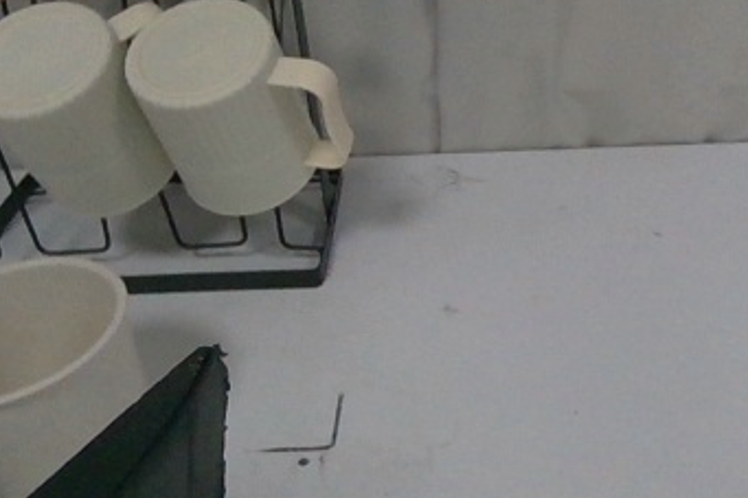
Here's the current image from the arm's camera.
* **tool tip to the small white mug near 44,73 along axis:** 12.2 inches
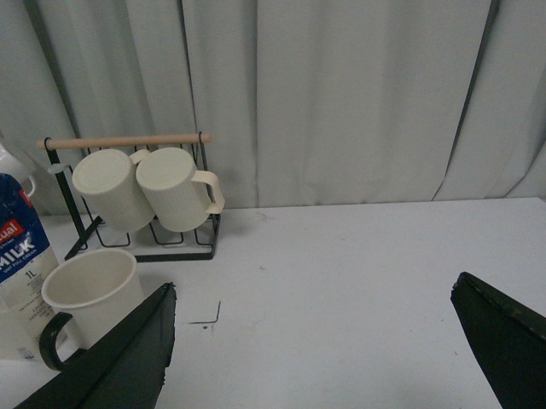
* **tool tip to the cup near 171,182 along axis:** 11.9 inches
